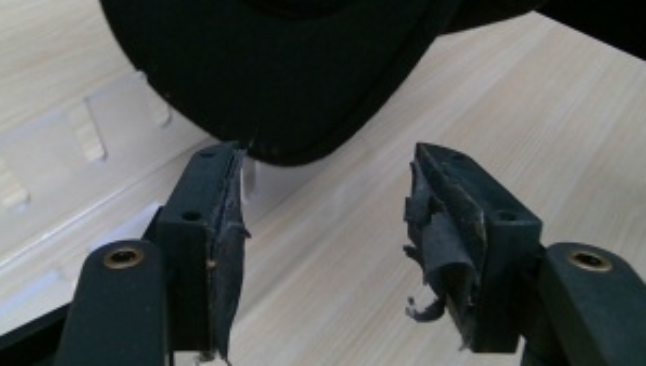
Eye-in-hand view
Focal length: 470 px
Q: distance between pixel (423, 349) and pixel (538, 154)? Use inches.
6.5 inches
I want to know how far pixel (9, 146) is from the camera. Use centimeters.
17.1 centimeters
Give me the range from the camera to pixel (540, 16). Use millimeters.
443 millimeters
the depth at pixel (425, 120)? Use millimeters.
322 millimeters
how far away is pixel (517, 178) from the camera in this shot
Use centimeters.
29.8 centimeters
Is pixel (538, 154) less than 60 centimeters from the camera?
yes
